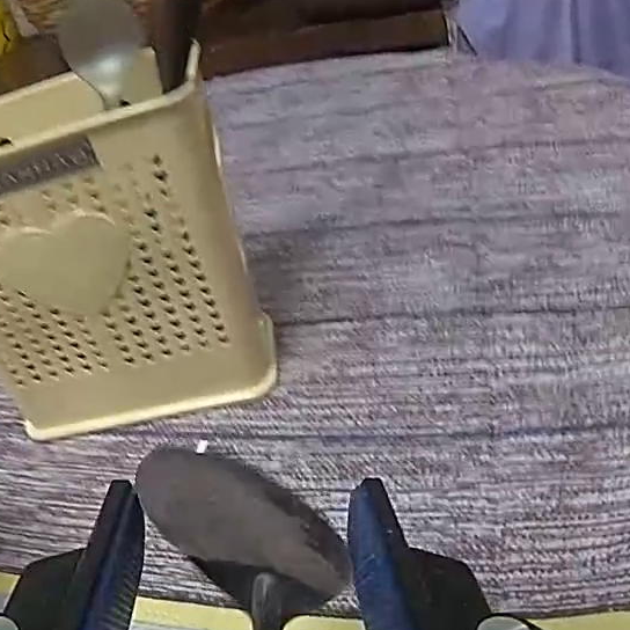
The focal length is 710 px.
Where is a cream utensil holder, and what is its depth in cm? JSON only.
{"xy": [86, 258], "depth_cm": 28.4}
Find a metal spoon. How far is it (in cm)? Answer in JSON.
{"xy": [247, 530], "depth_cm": 11.3}
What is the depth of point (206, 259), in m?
0.29
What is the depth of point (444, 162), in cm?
45.8
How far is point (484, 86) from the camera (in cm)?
52.7
